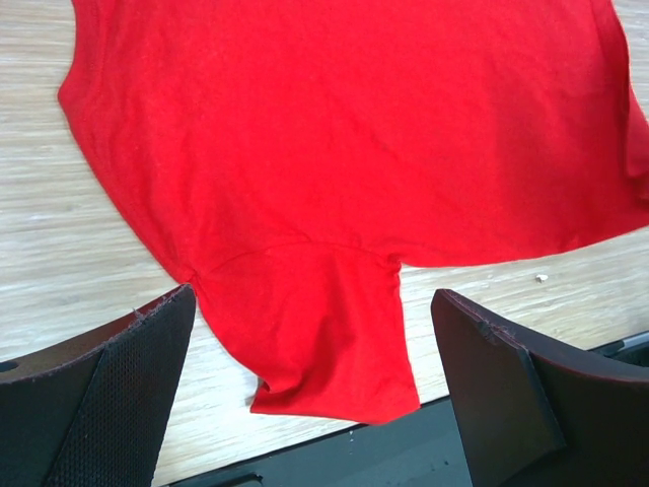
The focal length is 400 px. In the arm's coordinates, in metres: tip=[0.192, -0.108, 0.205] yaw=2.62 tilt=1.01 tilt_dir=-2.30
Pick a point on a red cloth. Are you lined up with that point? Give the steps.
Red cloth: at (291, 149)
Where the gripper would land if lowered straight down: (243, 289)
Error right in the picture ≈ 0.039 m
Error up in the picture ≈ 0.124 m
Picture right, in the arm's axes = (cos(yaw), sin(yaw)) = (cos(2.62), sin(2.62)) = (-0.867, 0.498)
Picture up, in the arm's axes = (-sin(yaw), cos(yaw)) = (-0.498, -0.867)
Move = error right × picture right + error up × picture up = 0.039 × (-0.867, 0.498) + 0.124 × (-0.498, -0.867) = (-0.096, -0.088) m
Goal = tip + move = (0.192, -0.108) + (-0.096, -0.088) = (0.096, -0.196) m
Length of the move = √((-0.096)² + (-0.088)²) = 0.130 m
Lined up (within 0.02 m)? 0.130 ≥ 0.02, so no
